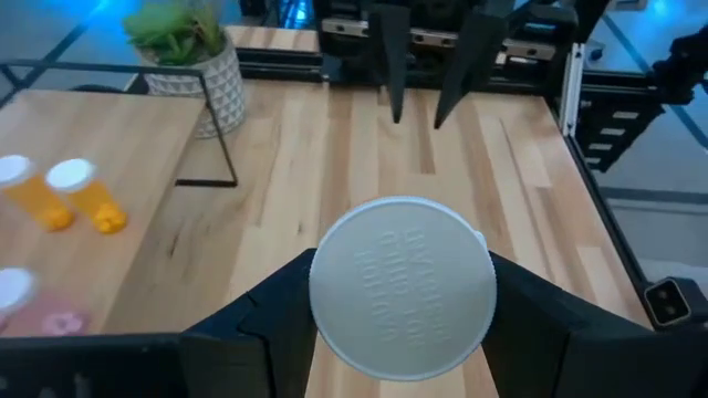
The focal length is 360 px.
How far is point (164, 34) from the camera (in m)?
0.458
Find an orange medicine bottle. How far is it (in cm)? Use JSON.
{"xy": [70, 177], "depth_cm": 23.9}
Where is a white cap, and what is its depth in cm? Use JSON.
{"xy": [404, 280], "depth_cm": 8.4}
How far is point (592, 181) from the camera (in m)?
0.551
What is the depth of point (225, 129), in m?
0.560
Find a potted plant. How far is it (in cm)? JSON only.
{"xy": [173, 29], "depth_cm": 46.1}
